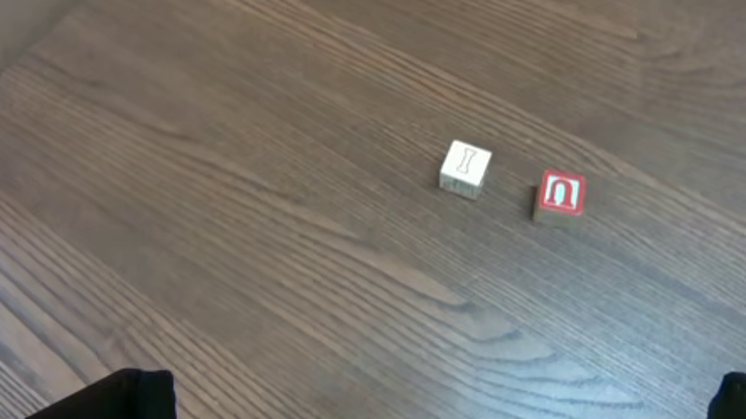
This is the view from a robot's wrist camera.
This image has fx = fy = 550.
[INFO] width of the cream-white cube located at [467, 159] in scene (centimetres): 3.2
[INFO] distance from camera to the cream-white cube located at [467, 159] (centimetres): 40.1
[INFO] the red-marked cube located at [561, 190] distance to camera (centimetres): 38.9
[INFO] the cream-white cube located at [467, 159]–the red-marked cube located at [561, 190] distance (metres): 0.071
